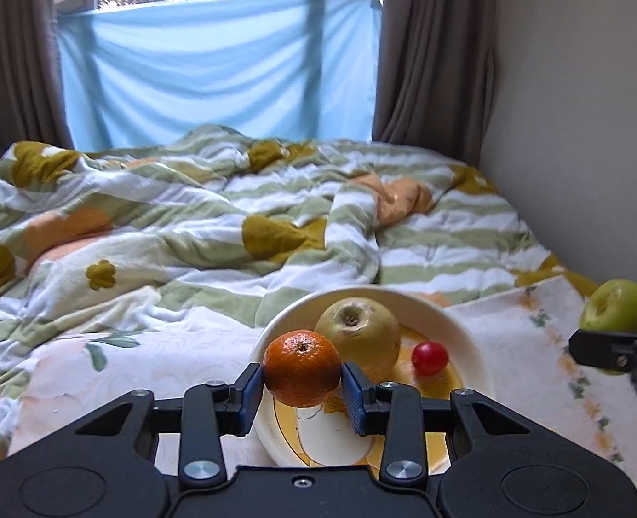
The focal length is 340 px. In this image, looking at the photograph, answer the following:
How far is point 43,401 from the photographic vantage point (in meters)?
0.219

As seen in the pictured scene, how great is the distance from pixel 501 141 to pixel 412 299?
3.632ft

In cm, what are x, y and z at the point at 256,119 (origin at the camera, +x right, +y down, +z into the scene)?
(-24.8, -58.0, 132.7)

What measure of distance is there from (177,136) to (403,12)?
1.016 m

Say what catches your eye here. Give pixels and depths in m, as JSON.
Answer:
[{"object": "yellowish apple", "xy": [358, 331], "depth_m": 0.237}, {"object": "small red cherry tomato", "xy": [429, 357], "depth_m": 0.265}, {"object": "pale floral cloth", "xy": [156, 368], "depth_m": 0.268}, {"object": "orange tangerine", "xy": [301, 369], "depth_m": 0.126}]

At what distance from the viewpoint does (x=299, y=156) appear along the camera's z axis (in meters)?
1.008

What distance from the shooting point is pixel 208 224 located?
2.259ft

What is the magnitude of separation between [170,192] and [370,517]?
0.851 m

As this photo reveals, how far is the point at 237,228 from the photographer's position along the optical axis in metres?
0.666

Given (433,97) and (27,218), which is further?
(433,97)

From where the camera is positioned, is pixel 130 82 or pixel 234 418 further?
pixel 130 82

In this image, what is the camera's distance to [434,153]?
1210 mm

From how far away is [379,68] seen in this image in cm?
117.1

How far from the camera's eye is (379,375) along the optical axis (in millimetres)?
240

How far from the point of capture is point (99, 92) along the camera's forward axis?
1097 mm

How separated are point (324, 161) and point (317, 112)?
493 millimetres

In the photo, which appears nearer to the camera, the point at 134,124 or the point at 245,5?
the point at 245,5

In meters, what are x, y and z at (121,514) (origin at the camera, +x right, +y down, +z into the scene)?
(-0.033, 0.042, 0.038)
